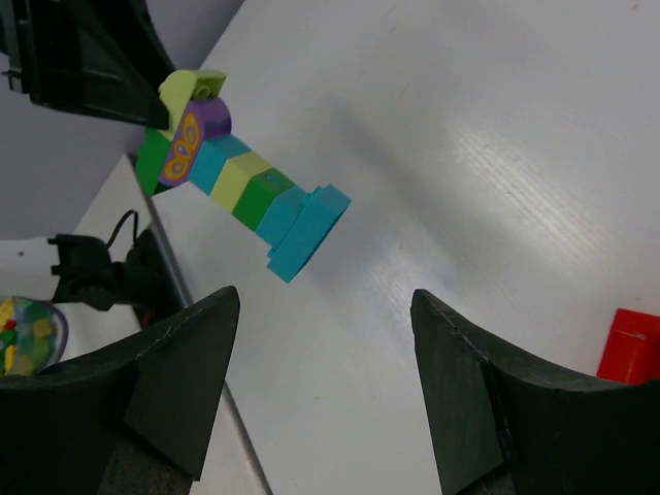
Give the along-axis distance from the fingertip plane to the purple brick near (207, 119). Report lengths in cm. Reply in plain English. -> Projected onto the approach axis, the distance from the fingertips to the purple brick near (207, 119) comes to 13.7 centimeters.
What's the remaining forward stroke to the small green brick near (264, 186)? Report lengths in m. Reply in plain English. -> Along the gripper's pointing direction, the small green brick near (264, 186) lies ahead of the fingertips by 0.109 meters.
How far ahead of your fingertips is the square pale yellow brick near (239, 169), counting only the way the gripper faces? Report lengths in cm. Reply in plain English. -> The forward offset of the square pale yellow brick near (239, 169) from the gripper's fingertips along the gripper's axis is 11.6 centimeters.
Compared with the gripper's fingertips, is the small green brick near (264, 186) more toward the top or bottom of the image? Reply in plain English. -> The small green brick near (264, 186) is nearer the top of the image than the gripper's fingertips.
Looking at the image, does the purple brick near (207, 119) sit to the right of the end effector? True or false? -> False
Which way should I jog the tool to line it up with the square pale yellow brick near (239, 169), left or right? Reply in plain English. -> In this image, the square pale yellow brick near (239, 169) sits on the gripper's left.
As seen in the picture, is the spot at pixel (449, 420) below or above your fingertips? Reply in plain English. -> The spot at pixel (449, 420) appears below the fingertips in the picture.
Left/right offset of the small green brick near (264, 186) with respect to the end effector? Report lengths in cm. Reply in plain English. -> The sideways correction needed to align the end effector with the small green brick near (264, 186) is 4.2 centimeters to the left.
